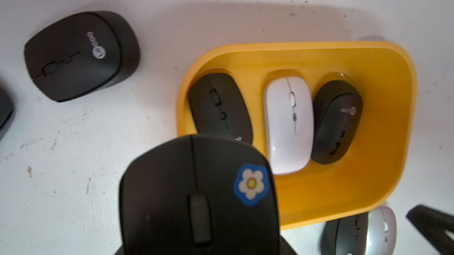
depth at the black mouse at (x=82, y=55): 167 mm
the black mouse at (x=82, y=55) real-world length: 97 mm
